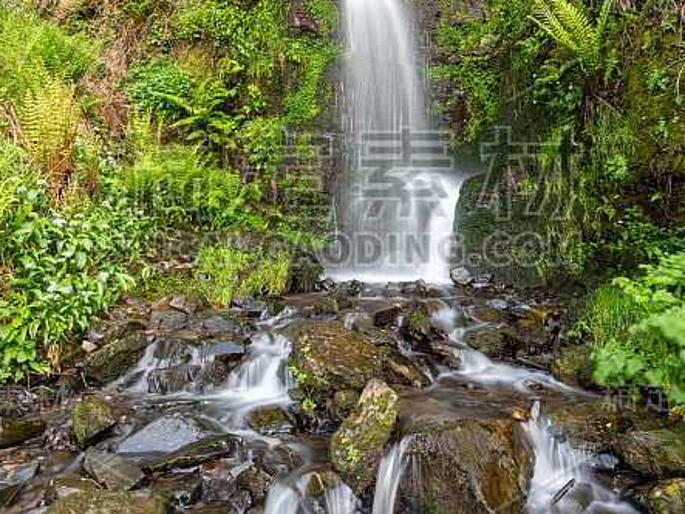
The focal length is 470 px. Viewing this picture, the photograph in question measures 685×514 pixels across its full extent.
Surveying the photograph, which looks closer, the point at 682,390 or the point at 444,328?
the point at 682,390

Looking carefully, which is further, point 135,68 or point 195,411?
point 135,68

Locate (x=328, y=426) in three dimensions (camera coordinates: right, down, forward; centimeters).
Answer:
(-11, 124, 377)

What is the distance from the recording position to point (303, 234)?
273 inches

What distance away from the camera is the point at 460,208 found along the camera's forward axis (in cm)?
679

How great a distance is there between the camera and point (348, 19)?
7.49 meters

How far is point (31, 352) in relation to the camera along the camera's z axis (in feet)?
12.6

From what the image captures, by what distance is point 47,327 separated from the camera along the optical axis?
3951 mm

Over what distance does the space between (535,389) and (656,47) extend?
10.6 ft

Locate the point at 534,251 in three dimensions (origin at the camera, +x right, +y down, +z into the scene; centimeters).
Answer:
(227, -10, 570)

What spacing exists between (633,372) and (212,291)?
396cm

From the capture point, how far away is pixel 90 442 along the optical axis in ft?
11.5

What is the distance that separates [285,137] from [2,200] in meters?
4.05

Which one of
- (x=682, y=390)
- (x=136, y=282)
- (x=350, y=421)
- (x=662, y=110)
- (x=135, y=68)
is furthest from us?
(x=135, y=68)

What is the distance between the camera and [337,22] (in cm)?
742

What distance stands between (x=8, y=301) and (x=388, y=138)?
5.57m

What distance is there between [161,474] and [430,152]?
231 inches

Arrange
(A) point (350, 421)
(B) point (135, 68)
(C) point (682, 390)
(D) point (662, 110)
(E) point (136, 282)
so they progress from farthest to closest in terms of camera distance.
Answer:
(B) point (135, 68)
(E) point (136, 282)
(D) point (662, 110)
(A) point (350, 421)
(C) point (682, 390)

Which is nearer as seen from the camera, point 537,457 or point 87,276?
point 537,457

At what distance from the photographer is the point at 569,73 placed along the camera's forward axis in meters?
5.00

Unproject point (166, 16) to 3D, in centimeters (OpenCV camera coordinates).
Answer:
(-268, -366, 674)

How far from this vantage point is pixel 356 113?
24.7 feet

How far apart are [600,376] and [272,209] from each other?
16.1 feet
